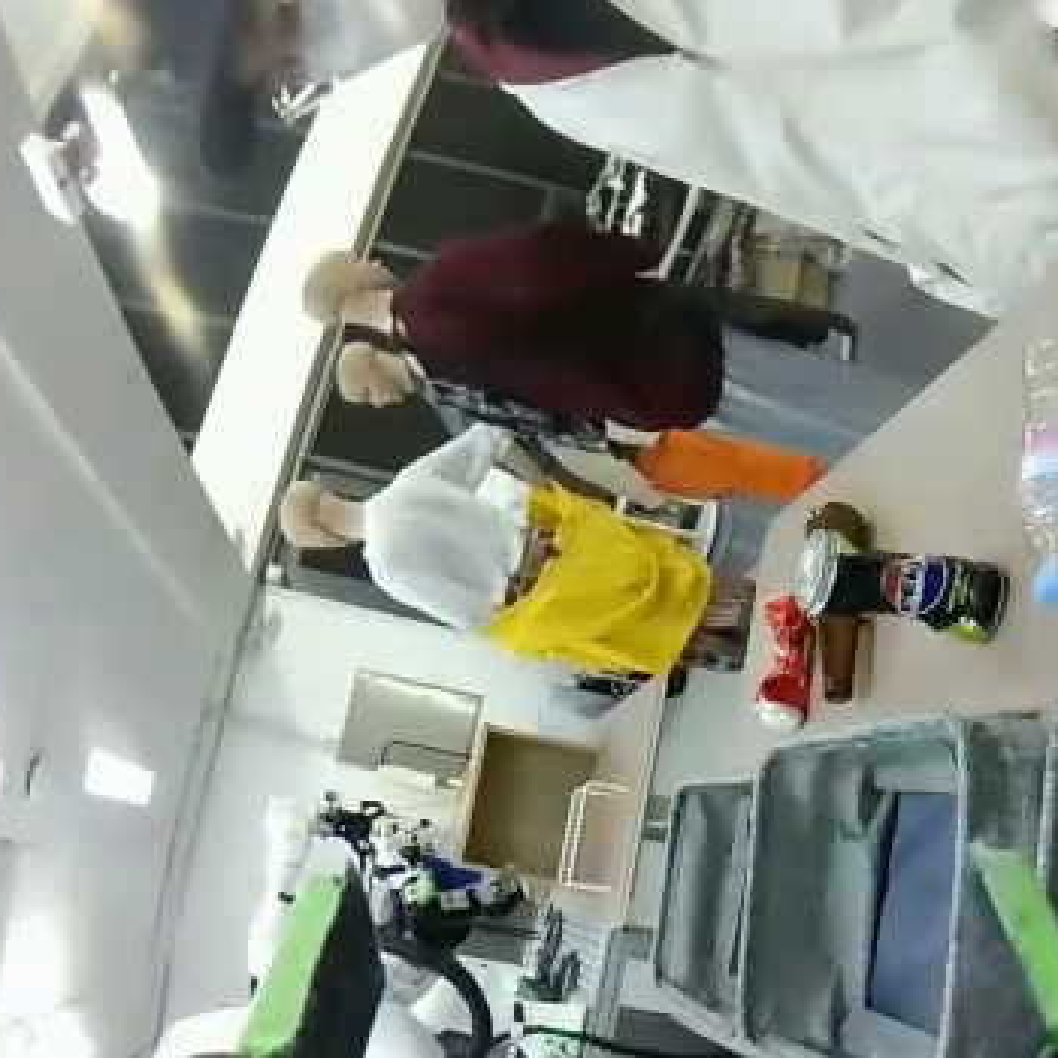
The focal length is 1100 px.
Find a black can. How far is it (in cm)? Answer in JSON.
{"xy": [953, 593], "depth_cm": 68.6}
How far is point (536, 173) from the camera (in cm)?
585.3
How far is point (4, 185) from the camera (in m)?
2.32
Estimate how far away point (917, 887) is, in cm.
70.8
